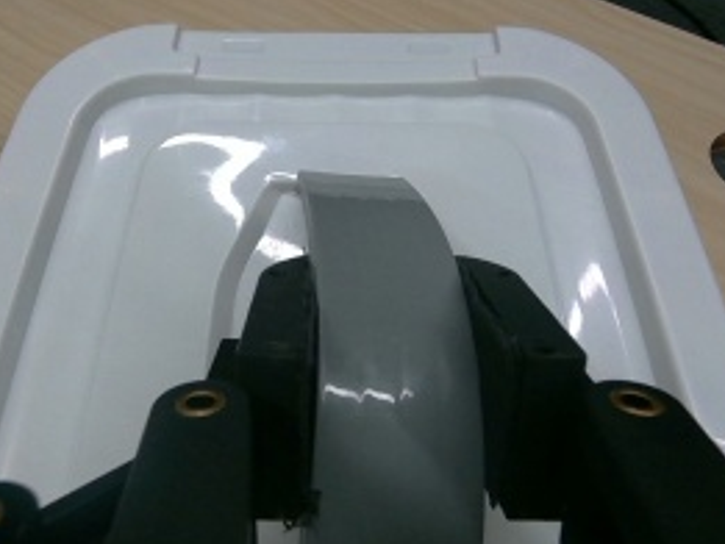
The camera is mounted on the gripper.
Quick one: the grey arched handle seen at x=384, y=351 nearer the lens than the surface at x=615, y=509?
No.
For the surface at x=445, y=387 and the surface at x=70, y=542, which is farther from the camera?
The surface at x=445, y=387, by depth.
What depth would a depth sensor at the camera report for the surface at x=668, y=412? No need to be exact.
Roughly 74 mm.
Determine the distance from the grey arched handle seen at x=384, y=351 to the surface at x=501, y=412. No need to be exact.
Around 18 mm, point to point.
From this vantage point, how far off is the surface at x=501, y=412? No need to be exact.
About 83 mm from the camera.
Would the surface at x=423, y=414 be more than 46 mm from the camera in this shot?
Yes.
What is the distance between the camera and the surface at x=443, y=473? No need to be exact.
Its depth is about 84 mm.
Estimate the real-world distance between the surface at x=445, y=387 and the surface at x=70, y=542. No need to be exact.
Estimated: 52 mm.
